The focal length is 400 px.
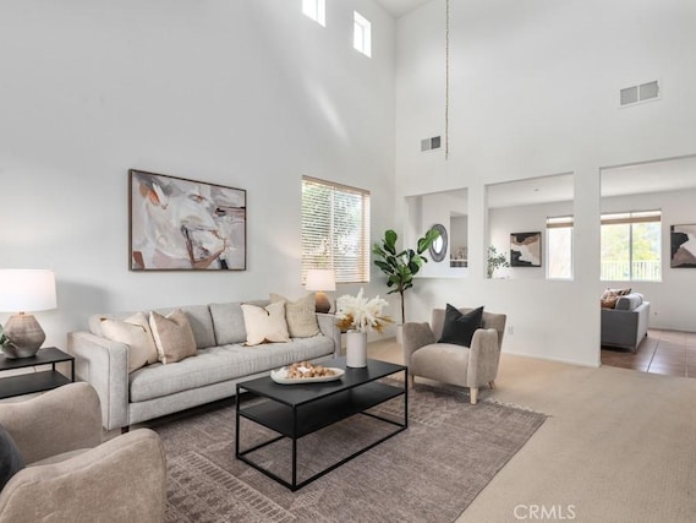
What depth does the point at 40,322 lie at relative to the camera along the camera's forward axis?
3.11 meters

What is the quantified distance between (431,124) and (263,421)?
17.6 feet

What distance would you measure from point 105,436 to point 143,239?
1691 mm

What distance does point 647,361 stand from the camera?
17.4 ft

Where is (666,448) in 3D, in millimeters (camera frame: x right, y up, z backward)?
(2114, -1246, -2747)

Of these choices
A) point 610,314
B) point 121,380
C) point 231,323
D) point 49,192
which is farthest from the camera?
point 610,314

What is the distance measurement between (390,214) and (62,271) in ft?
15.4

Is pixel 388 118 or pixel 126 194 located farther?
pixel 388 118

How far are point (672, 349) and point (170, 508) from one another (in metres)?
7.04

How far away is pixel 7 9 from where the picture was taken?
2.96 metres

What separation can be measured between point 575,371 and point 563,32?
4228 mm

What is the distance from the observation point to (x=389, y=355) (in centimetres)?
540

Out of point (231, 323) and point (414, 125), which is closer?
point (231, 323)

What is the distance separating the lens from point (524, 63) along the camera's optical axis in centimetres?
556

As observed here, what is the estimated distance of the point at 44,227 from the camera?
3132 mm

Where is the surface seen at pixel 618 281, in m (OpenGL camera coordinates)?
(5.67, -0.41, -8.65)

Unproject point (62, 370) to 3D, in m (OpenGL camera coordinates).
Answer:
(-2.25, -0.86, -3.12)

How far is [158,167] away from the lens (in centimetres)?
381

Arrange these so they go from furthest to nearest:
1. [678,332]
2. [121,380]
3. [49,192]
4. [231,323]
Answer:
[678,332] > [231,323] > [49,192] > [121,380]

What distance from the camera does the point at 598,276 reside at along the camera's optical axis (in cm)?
489

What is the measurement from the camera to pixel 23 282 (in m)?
2.62

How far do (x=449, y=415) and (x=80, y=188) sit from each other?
3.57 m
